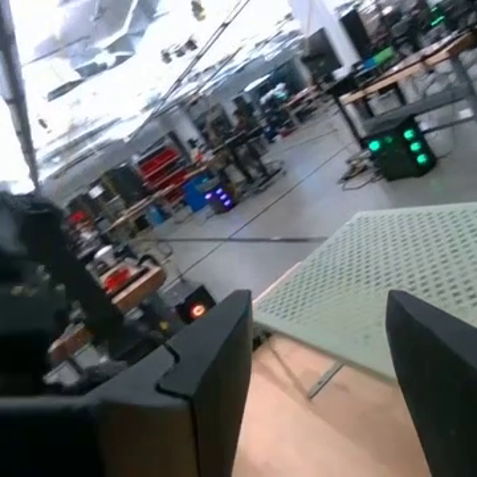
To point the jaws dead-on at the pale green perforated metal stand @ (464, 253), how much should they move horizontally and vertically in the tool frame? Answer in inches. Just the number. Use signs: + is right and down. 5.9, 3.8
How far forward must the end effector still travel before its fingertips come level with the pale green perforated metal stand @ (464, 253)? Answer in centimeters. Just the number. 26.1
